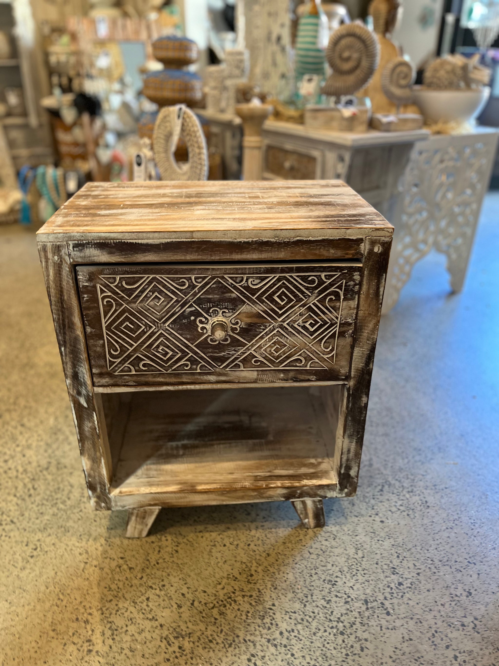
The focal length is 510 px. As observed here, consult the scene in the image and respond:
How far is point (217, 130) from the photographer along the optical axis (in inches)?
90.5

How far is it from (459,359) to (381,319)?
0.40 meters

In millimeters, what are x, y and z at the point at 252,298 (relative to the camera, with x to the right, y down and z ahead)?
(4, -59, 876)

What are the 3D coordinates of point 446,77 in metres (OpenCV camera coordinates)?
(0.75, -0.97, 1.95)

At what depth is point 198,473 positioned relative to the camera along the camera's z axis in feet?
3.61

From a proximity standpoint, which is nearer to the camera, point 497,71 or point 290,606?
point 290,606

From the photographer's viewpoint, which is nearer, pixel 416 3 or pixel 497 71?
pixel 416 3

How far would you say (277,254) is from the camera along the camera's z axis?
2.76ft

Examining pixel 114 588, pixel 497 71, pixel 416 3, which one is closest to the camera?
pixel 114 588

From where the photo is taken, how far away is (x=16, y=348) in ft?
6.21

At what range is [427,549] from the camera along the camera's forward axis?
1121 millimetres

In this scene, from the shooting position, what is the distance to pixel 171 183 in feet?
3.62

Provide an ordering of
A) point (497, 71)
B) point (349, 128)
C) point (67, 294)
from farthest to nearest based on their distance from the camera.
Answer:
point (497, 71) > point (349, 128) > point (67, 294)

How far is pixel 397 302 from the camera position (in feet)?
7.35

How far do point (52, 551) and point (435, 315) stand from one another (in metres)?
1.71

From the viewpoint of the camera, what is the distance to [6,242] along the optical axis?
2930 millimetres

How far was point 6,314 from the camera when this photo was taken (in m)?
2.13

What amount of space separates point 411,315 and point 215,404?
1175mm

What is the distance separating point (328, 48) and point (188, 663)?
1.76 meters

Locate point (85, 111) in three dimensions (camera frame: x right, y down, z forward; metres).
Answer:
(-1.02, -1.38, 3.18)

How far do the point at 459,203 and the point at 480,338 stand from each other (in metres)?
0.58

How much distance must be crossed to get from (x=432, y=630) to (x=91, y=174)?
3221mm

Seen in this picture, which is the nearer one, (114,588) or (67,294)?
(67,294)
